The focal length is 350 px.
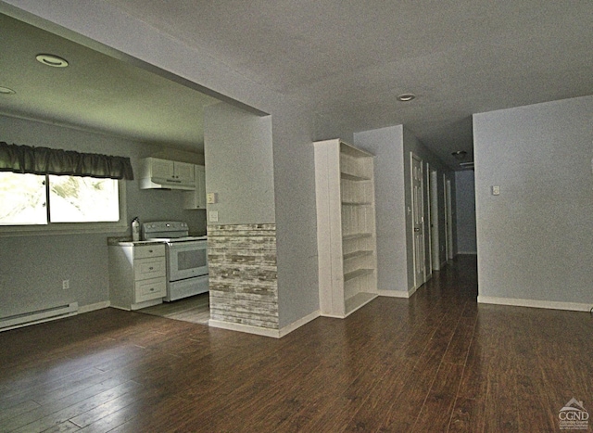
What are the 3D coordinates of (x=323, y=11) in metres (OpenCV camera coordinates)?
(0.16, -1.23, 2.12)

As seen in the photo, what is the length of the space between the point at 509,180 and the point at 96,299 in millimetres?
5493

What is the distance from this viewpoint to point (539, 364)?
255 centimetres

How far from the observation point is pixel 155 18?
214 cm

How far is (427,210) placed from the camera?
6.22 m

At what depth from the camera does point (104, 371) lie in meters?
2.77

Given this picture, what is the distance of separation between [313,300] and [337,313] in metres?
0.31

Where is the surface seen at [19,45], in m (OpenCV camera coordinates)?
(-1.94, -1.20, 2.48)

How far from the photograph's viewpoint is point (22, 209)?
163 inches

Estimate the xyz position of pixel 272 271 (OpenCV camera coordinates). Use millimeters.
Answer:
(-226, 522, 3369)

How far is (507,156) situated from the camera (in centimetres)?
423

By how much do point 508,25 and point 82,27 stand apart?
2.58 metres

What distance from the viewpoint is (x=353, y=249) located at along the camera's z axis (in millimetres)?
4789

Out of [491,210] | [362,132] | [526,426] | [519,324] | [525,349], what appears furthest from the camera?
[362,132]

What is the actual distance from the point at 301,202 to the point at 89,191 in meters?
3.11

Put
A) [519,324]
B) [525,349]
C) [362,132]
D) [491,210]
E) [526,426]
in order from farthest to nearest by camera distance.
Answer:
[362,132] > [491,210] > [519,324] > [525,349] > [526,426]

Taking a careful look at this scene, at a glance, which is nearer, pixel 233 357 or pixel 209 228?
pixel 233 357

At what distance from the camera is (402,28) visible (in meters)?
2.33

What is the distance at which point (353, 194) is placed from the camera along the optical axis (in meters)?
4.85

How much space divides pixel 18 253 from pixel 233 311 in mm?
2623

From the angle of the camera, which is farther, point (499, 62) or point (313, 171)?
point (313, 171)

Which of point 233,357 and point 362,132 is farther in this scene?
point 362,132

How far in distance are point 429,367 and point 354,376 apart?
1.87 feet
